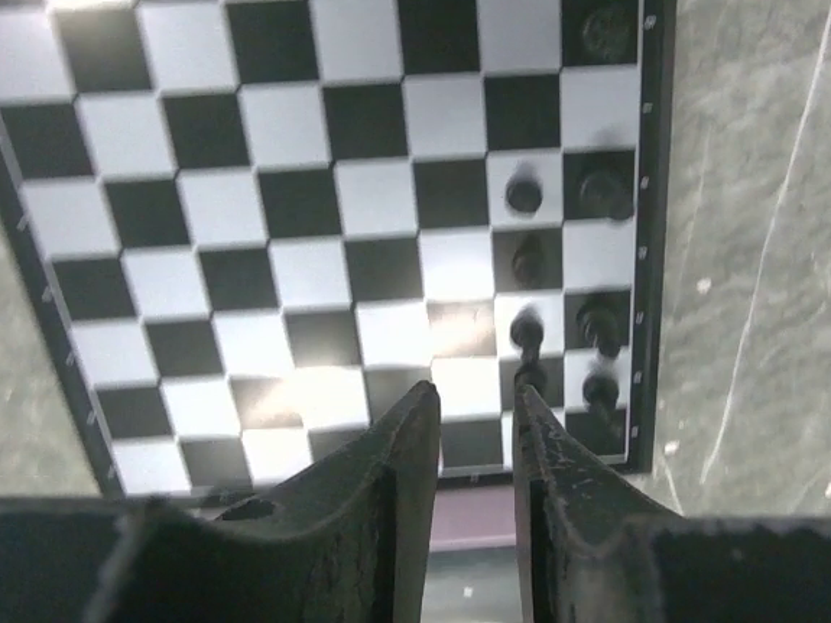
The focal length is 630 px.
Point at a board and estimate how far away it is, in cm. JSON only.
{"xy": [252, 198], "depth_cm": 26.1}
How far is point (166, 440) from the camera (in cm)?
30.4
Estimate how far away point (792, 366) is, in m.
0.329
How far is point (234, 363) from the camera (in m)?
0.290
